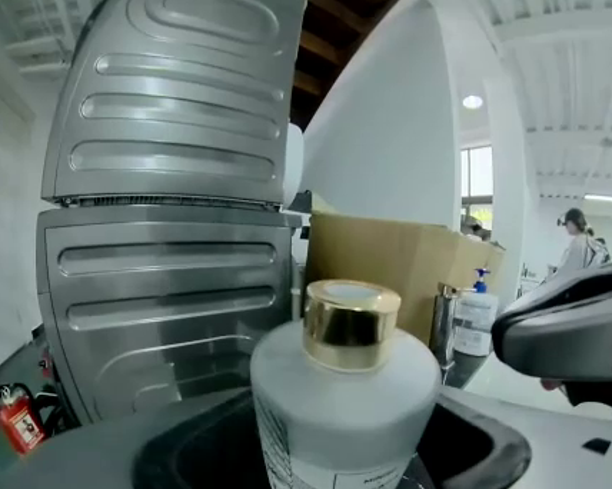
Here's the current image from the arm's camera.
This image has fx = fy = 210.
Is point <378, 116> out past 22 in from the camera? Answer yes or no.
yes

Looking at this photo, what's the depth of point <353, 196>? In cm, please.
138.2 cm

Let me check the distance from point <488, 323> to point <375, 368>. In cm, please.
47.3 cm

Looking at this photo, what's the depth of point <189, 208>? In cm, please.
37.6 cm

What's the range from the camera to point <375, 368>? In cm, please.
6.1 cm

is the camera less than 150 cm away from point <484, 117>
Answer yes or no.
no

